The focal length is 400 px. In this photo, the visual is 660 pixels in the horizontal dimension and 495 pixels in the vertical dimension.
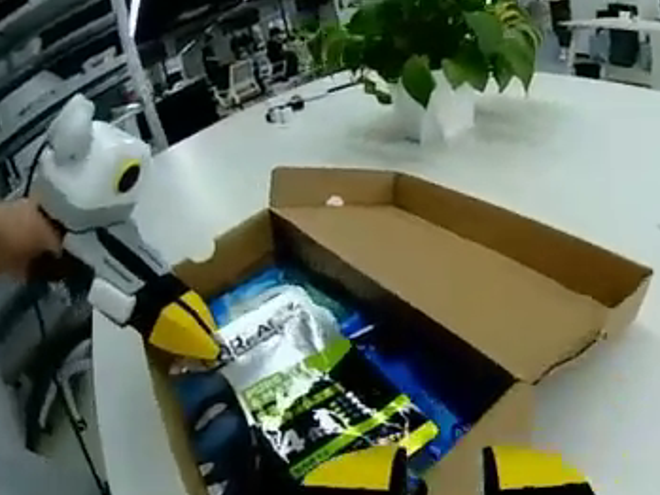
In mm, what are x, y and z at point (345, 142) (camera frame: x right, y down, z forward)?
(24, -209, 783)

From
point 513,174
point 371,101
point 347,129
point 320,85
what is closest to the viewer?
point 513,174

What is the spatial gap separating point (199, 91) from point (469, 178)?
2.687 meters

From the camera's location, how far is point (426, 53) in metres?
0.526

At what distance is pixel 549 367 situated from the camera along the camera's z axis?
0.154 m

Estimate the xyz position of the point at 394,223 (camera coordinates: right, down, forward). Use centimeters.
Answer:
(6.0, -2.2, 37.4)

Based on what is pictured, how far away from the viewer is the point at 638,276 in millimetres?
215

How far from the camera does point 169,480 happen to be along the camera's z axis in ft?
0.874

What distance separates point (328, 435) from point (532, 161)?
0.468m

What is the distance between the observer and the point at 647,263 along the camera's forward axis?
0.272m

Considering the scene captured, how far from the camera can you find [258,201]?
0.660 meters

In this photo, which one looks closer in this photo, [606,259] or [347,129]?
[606,259]

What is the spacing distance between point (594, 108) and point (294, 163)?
596 mm

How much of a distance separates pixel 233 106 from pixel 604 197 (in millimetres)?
5526

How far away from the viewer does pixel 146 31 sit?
5.475 metres

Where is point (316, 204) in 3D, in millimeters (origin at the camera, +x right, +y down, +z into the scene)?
(-14, -43, 406)

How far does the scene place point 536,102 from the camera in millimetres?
701

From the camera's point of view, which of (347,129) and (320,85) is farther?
(320,85)

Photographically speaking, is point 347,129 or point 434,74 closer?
point 434,74

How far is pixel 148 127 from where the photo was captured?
2.100 m

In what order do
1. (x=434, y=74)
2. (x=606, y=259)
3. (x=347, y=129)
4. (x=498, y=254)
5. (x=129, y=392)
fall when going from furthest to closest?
(x=347, y=129) > (x=434, y=74) > (x=129, y=392) > (x=498, y=254) > (x=606, y=259)

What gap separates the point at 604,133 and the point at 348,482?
65.6cm

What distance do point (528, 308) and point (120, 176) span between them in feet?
0.920
